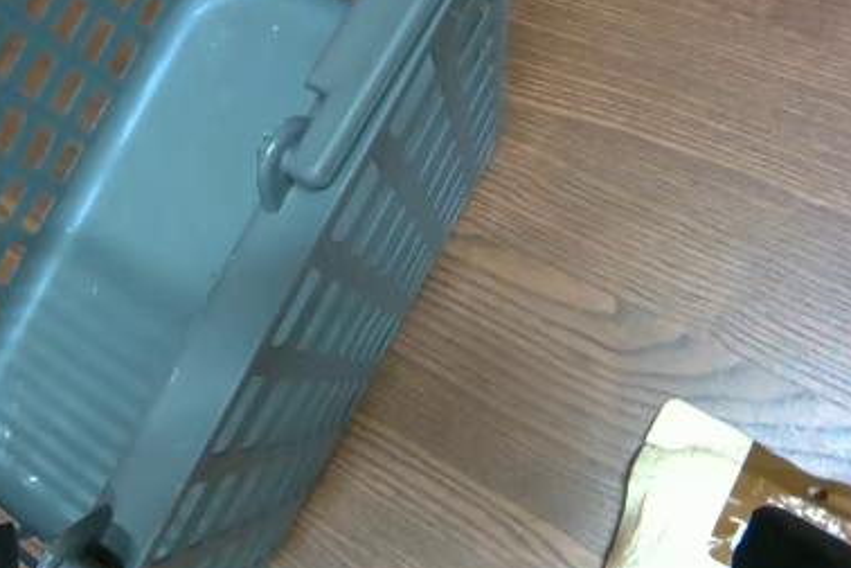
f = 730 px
How big is the gap between the gripper tips and the gray plastic basket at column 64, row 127? Roughly is fine. Don't use digits.
Answer:
forty centimetres
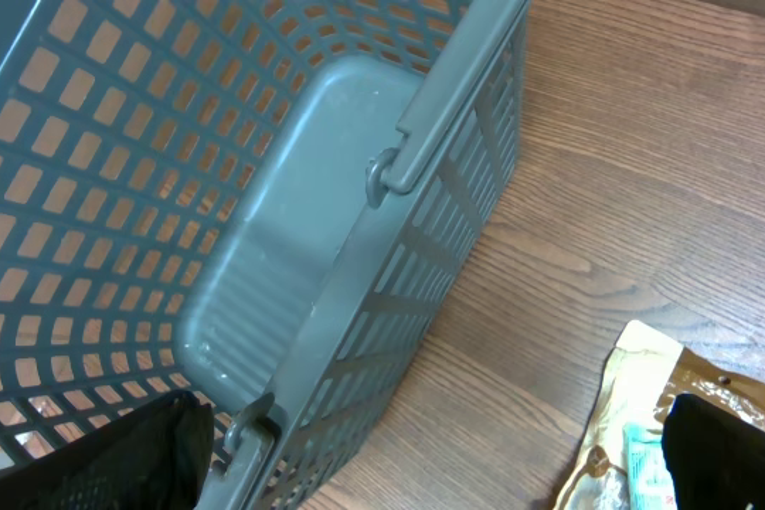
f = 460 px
How big is the gap between the gripper tips and the gray plastic basket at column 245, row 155? Roughly is fine. Don't use digits.
Answer:
forty centimetres
